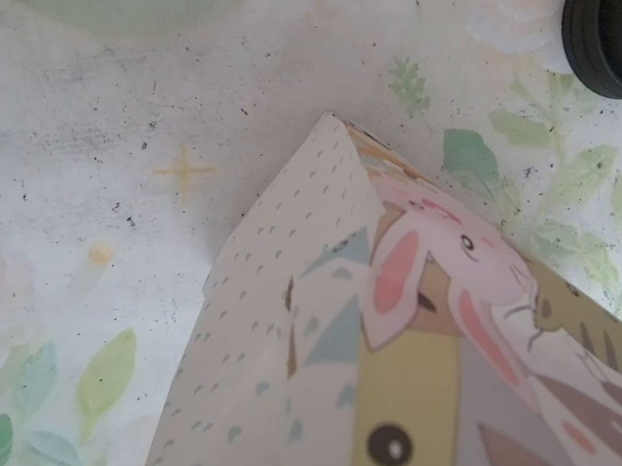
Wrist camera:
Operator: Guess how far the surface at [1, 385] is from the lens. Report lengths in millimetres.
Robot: 315 mm from the camera.
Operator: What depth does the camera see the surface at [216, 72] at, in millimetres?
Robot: Its depth is about 281 mm.
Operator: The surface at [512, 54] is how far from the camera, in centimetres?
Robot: I'd say 29.0 cm.
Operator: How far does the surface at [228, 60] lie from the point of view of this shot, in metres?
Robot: Close to 0.280 m.
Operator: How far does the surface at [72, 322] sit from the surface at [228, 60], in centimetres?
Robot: I'd say 16.4 cm.
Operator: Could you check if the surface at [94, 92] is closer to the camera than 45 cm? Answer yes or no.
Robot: yes
